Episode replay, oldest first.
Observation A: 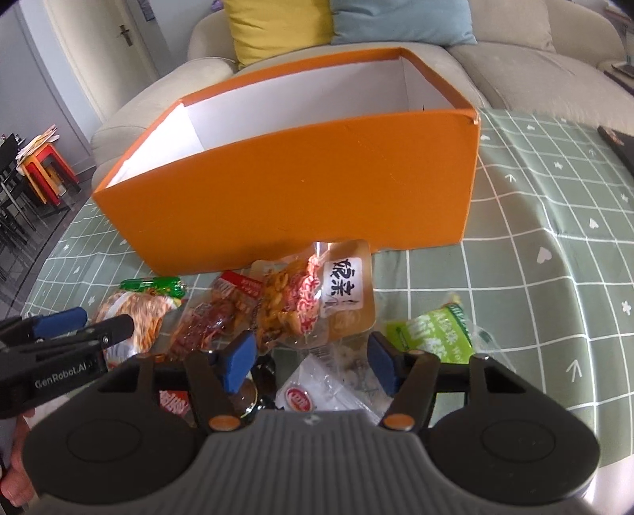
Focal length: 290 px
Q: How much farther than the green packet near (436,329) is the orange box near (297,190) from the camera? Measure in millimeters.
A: Approx. 46 millimetres.
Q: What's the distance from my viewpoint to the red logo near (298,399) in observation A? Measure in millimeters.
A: Approx. 159 millimetres.
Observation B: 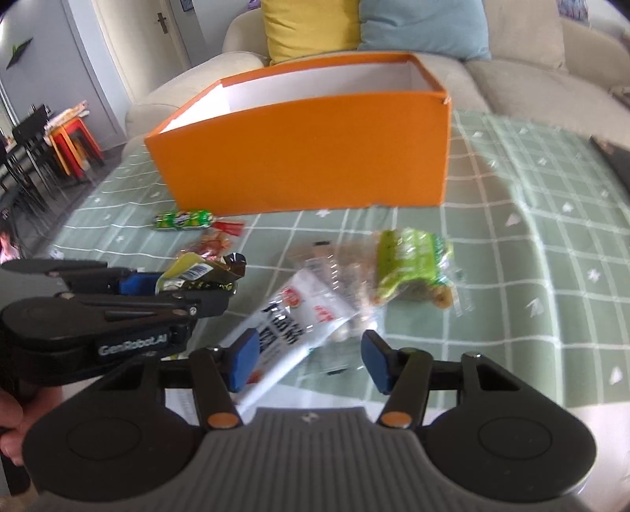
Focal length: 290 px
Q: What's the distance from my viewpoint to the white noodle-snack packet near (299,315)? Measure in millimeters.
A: Approx. 193 millimetres.
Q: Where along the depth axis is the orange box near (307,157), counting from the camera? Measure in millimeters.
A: Approx. 248 millimetres.
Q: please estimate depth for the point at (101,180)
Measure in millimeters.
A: Approx. 1777 millimetres.
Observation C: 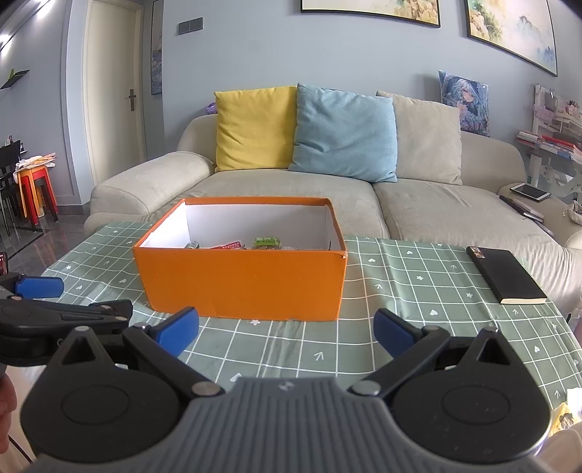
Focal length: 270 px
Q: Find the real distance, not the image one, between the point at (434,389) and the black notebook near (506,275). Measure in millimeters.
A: Approx. 588 millimetres.
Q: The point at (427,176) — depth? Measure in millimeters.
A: Approx. 1047 millimetres.
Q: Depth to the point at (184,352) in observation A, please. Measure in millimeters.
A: Approx. 202 millimetres.
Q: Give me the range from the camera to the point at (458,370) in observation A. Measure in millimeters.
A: Approx. 80 millimetres.
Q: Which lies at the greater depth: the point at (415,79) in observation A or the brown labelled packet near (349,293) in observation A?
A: The point at (415,79) in observation A.
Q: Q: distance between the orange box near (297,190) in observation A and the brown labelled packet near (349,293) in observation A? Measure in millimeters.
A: Approx. 75 millimetres.
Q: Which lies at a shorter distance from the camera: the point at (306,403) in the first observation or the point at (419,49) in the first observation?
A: The point at (306,403) in the first observation.
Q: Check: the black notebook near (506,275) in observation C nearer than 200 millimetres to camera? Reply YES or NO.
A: NO.
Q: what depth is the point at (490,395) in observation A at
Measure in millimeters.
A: Approx. 60 millimetres.
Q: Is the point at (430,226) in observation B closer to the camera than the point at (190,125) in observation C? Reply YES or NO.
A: YES.
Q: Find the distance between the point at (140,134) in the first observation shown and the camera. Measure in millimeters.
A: Approx. 617 millimetres.
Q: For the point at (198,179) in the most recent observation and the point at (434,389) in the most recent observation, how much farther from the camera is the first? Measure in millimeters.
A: Approx. 1084 millimetres.
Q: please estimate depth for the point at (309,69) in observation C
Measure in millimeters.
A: Approx. 1248 millimetres.
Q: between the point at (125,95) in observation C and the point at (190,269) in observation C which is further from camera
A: The point at (125,95) in observation C.
